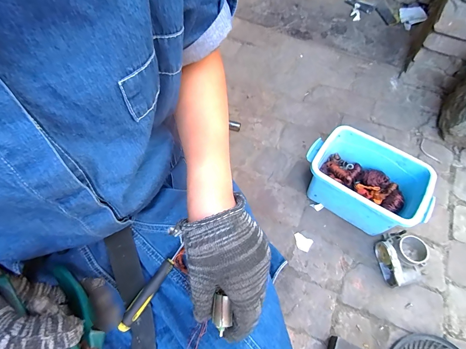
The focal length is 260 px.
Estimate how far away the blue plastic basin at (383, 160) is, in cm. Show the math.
Edges: (306, 154), (431, 216)
Actual size ≈ 37.0 cm
Apparent size = √((431 − 306)² + (216 − 154)²) = 140 px
Depth = focal length × actual size / apparent size = 260 × 37.0 / 140 = 68.7 cm
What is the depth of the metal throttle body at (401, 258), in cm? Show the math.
Edges: (402, 230), (402, 285)
Actual size ≈ 13.9 cm
Apparent size = 285 − 230 = 55 px
Depth = focal length × actual size / apparent size = 260 × 13.9 / 55 = 65.7 cm
